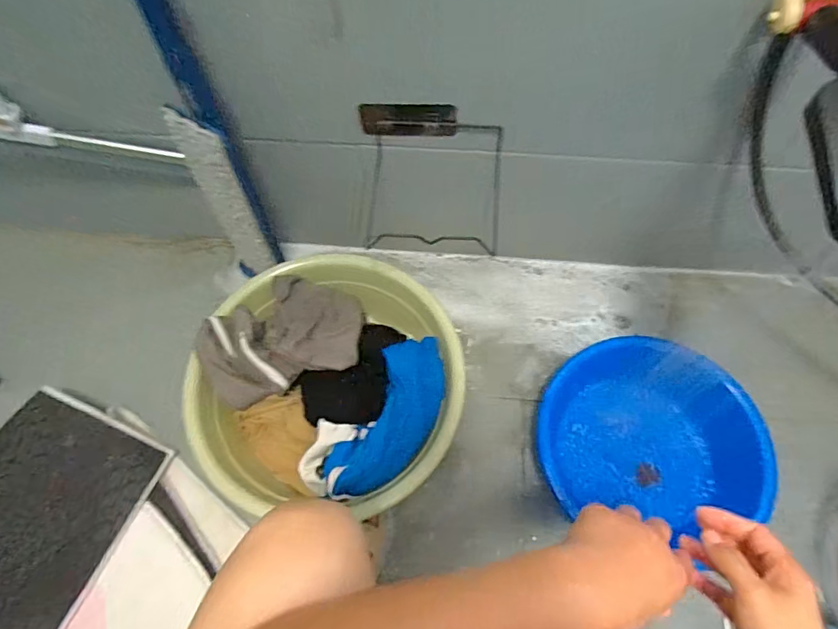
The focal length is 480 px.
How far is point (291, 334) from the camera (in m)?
0.638
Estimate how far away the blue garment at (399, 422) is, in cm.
69.9
